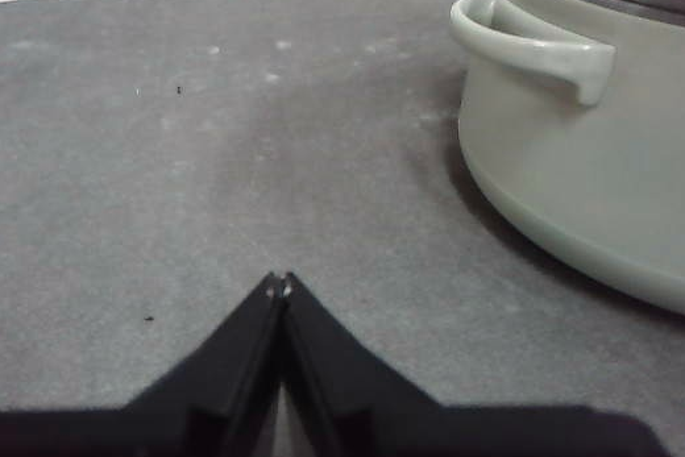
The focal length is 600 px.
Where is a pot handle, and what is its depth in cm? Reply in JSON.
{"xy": [581, 58], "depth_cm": 21.8}
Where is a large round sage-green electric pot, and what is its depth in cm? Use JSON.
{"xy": [576, 124], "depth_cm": 23.9}
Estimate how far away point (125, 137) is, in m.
0.42
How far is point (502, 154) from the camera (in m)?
0.29
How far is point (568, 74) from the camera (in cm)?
22.2
